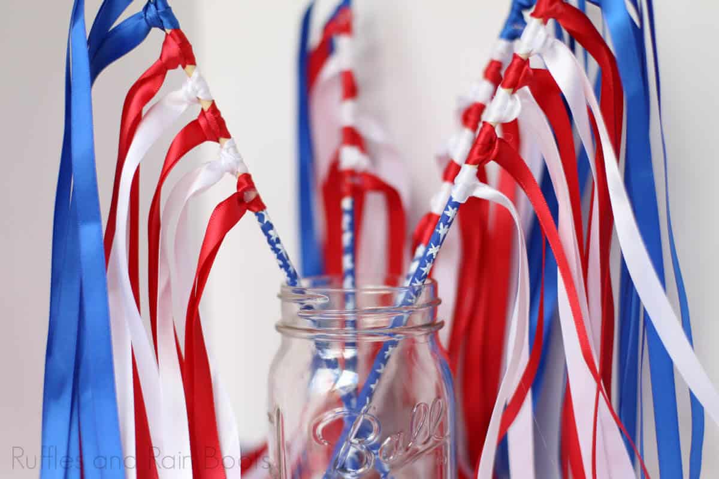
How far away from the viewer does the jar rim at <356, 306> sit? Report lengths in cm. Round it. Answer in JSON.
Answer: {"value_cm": 44}
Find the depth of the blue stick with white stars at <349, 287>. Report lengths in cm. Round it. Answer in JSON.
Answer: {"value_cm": 50}
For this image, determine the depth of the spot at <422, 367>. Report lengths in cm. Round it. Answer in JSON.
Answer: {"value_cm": 45}
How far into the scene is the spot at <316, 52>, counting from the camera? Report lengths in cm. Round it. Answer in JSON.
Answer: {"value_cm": 53}
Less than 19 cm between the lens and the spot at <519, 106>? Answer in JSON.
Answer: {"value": false}
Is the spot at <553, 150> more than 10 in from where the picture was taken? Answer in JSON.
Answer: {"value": true}
